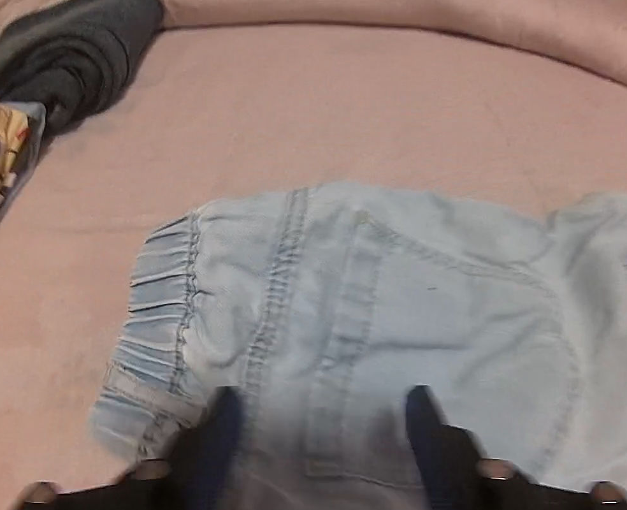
elastic waistband pixel: column 164, row 291
sensor-to-pink bed sheet at column 330, row 112 distance (millimeters): 294
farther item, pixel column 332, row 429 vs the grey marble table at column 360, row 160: no grey marble table in view
the folded dark garment camera depth (millimeters): 269
